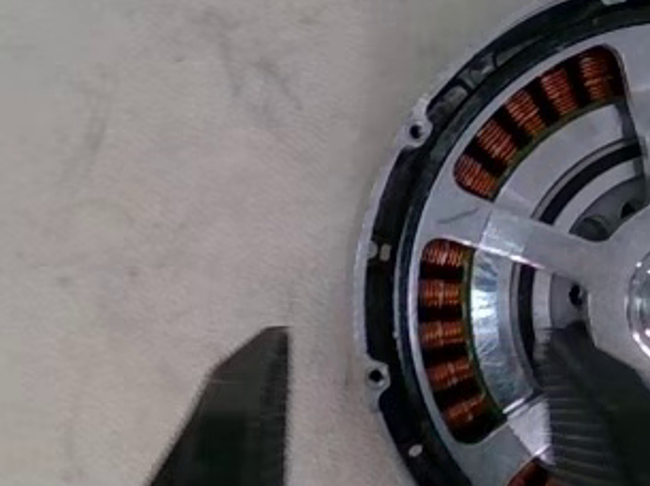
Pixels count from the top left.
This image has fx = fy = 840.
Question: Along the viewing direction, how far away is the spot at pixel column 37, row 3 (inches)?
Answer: About 5.9 in.

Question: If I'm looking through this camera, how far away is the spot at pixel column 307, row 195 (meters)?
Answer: About 0.151 m.

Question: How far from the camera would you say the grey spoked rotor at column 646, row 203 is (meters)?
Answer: About 0.115 m.

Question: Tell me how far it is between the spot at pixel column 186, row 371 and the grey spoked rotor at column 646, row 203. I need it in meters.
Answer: About 0.080 m.

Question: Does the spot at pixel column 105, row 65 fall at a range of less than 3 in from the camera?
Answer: No.

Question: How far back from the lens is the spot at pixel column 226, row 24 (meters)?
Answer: About 0.151 m.

